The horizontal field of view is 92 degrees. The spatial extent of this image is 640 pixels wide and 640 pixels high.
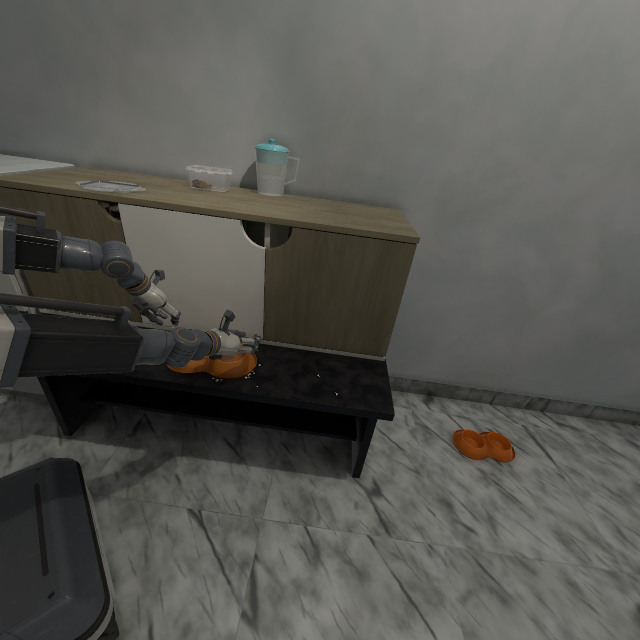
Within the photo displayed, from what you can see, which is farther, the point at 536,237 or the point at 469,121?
the point at 536,237

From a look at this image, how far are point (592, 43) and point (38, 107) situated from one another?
1.823m

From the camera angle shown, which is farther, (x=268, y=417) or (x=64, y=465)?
(x=268, y=417)

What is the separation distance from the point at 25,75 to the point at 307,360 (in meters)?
1.376

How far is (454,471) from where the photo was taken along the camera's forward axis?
1.263 meters

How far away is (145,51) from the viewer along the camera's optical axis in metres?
1.006

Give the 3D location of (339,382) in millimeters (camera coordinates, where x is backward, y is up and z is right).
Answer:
(-948, -191, 60)

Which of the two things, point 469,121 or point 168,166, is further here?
point 168,166

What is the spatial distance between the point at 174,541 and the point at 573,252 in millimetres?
1739

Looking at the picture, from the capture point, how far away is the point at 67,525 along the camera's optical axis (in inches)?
29.24

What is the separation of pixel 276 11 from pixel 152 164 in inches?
25.79

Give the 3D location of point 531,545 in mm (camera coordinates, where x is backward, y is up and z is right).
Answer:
(-1053, -767, 719)

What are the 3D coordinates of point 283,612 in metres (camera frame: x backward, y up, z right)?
(-0.835, -0.788, -0.098)

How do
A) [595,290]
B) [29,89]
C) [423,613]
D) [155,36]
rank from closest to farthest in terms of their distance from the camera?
[423,613] < [155,36] < [29,89] < [595,290]

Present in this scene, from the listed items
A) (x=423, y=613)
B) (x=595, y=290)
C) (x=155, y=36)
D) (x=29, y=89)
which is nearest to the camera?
(x=423, y=613)

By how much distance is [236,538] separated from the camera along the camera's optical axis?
3.184 feet

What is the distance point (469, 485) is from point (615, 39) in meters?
1.526

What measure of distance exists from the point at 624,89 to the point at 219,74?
1.277 metres

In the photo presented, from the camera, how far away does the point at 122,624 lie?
78.0 centimetres

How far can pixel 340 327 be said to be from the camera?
1.011 metres

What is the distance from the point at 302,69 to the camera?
996mm

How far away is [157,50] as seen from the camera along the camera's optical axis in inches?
39.44

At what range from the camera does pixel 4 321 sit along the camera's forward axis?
394mm
